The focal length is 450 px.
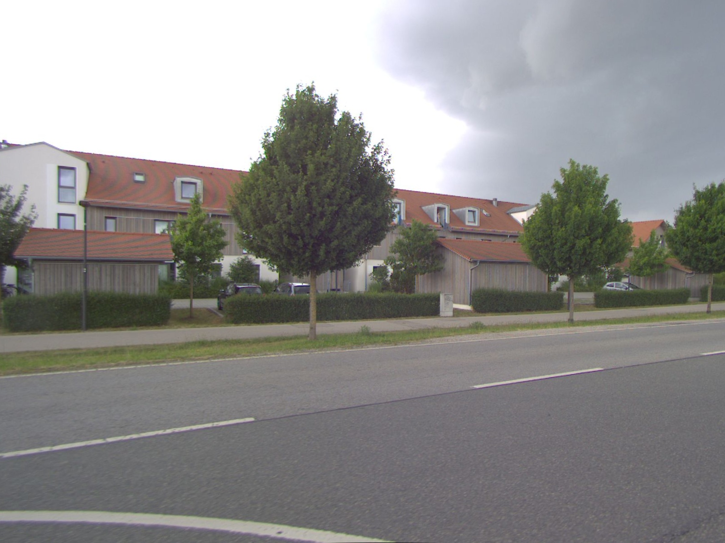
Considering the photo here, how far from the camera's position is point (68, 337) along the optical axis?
13.5 m

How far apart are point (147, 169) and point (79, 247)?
18.7 m

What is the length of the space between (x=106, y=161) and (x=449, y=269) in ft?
85.2

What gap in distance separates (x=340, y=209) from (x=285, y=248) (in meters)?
2.16

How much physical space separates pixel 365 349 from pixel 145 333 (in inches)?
345

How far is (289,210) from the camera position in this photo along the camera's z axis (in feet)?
38.2

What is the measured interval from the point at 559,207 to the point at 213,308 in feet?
54.2

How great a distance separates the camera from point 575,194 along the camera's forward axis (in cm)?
1858

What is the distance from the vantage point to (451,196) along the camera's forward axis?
48557mm

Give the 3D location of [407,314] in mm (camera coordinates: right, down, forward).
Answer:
(2137, 1977, 21107)

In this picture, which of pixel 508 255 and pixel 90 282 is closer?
pixel 90 282

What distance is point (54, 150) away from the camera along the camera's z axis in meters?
29.0

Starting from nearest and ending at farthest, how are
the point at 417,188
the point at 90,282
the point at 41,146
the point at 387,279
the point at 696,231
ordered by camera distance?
the point at 90,282 < the point at 696,231 < the point at 41,146 < the point at 387,279 < the point at 417,188

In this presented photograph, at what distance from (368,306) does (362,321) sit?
9.25ft

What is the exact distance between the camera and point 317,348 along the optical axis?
9.15 metres

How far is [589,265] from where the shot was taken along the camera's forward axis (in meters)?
18.5

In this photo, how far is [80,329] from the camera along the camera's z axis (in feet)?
49.4

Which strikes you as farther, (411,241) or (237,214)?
(411,241)

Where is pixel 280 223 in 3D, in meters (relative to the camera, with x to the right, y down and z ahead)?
(-2.12, -1.20, 11.69)

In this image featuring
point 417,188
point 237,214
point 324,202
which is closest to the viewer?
point 324,202

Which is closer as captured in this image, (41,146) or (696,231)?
(696,231)

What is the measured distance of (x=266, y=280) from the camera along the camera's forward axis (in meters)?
33.1

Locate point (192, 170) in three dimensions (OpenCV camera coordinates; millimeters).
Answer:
(-13439, -7669, 36169)
